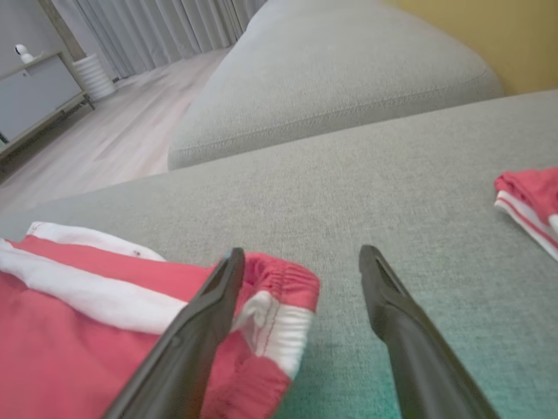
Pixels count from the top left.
[request] Depth of point 175,149 from the viewer? (in m)
[reply] 0.495
[request] Compared to point 485,83, how much farther from the lens is point 315,28? (in m)
[reply] 0.321
[request] Please verify whether the lens is less than 0.23 metres from point 517,57. Reply YES or NO.
[reply] NO
[request] Which is nearer to the camera, would you say: point 365,384 or point 107,134?
[reply] point 365,384
[request] What's the depth of point 188,208 in this frame? (in m)
[reply] 0.239
[request] How far is point 365,384 to point 107,134? (in m)
[reply] 2.265
